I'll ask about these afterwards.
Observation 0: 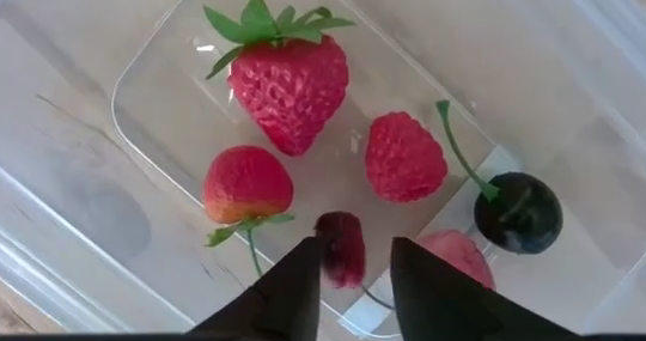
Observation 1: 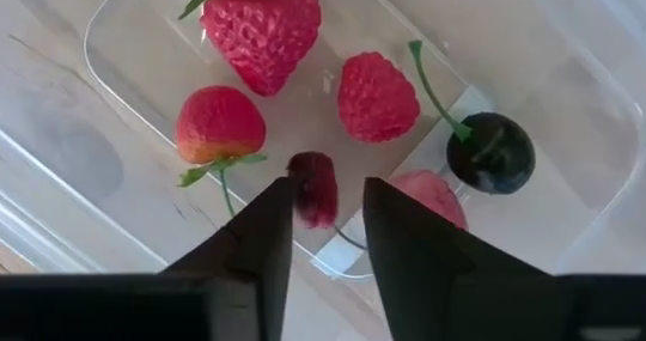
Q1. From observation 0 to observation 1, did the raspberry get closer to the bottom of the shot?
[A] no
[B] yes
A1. [A]

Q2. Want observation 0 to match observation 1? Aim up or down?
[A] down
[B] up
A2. [A]

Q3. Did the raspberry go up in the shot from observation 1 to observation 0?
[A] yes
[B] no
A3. [B]

